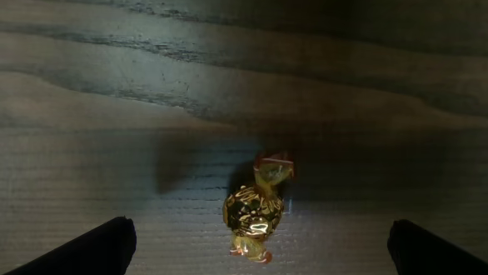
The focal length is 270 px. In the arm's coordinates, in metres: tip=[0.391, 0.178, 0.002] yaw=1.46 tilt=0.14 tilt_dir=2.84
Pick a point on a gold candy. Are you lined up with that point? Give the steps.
Gold candy: at (253, 221)
Where the gripper would land: (265, 218)
Gap right in the image ≈ -0.005 m
Gap up in the image ≈ -0.001 m
Image right, in the arm's axes = (cos(yaw), sin(yaw)) = (cos(1.46), sin(1.46)) = (0.111, 0.994)
Image up, in the arm's axes = (-sin(yaw), cos(yaw)) = (-0.994, 0.111)
Move = gap right · image right + gap up · image up = -0.005 · (0.111, 0.994) + (-0.001) · (-0.994, 0.111) = (0.000, -0.005) m
Goal = tip + move = (0.391, 0.178) + (0.000, -0.005) = (0.391, 0.173) m
Distance to move = √(0.000² + (-0.005)²) = 0.005 m
Lined up (within 0.02 m)? 0.005 < 0.02, so yes
